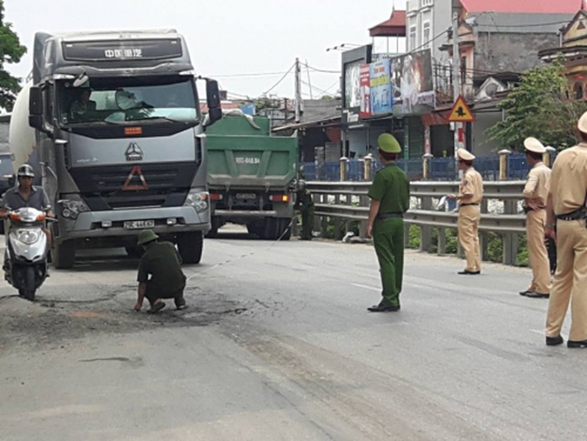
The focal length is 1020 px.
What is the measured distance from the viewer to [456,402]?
6641mm

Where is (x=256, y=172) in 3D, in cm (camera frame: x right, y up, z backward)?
(-89, 115, -2462)

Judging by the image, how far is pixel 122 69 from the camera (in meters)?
15.2

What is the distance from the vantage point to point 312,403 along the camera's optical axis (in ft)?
21.8

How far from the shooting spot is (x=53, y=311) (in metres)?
11.0

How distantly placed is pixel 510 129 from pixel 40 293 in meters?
30.7

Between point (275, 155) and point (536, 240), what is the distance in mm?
13321

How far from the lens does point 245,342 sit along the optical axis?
29.7 ft

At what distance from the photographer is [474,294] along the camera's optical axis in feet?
40.2

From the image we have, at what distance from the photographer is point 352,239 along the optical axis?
2416 centimetres

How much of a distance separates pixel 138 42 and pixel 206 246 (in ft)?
24.3

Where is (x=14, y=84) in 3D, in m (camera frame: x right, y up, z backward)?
(-14.14, 6.89, -51.72)

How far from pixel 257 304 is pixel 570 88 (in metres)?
32.5

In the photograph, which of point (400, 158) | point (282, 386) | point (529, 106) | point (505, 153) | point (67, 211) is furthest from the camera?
point (400, 158)

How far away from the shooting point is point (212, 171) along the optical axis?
24672 millimetres

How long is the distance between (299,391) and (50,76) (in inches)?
375

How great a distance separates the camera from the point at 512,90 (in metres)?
42.1

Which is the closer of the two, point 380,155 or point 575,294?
point 575,294

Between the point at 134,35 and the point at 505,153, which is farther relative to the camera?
the point at 505,153

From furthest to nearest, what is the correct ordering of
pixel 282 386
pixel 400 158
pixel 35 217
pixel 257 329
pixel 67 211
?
pixel 400 158
pixel 67 211
pixel 35 217
pixel 257 329
pixel 282 386

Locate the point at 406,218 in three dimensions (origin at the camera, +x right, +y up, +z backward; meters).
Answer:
(2.28, 0.04, -20.59)

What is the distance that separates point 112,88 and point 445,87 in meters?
36.7
